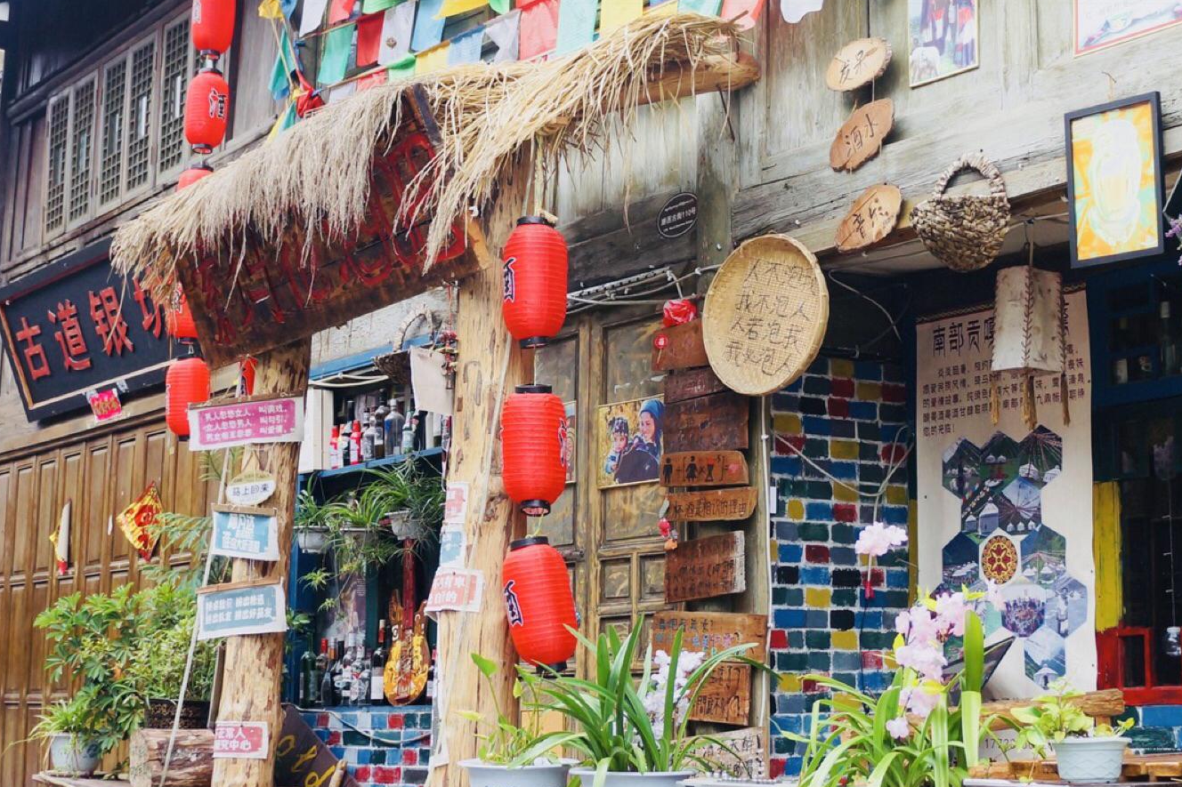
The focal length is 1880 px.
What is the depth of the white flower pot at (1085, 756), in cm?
518.0
